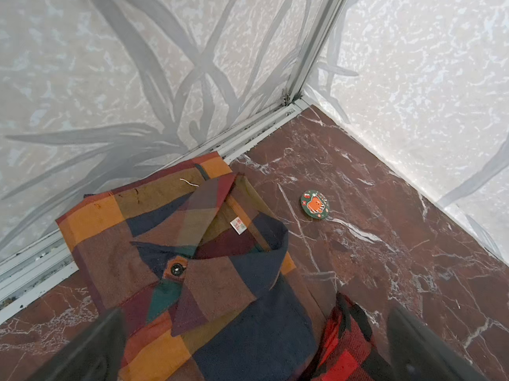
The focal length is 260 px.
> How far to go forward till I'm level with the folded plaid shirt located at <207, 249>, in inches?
6.7
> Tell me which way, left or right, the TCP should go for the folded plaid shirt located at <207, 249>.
left
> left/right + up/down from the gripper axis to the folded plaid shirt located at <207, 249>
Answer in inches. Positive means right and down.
-2.1, 4.7
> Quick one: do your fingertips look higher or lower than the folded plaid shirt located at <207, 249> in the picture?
lower
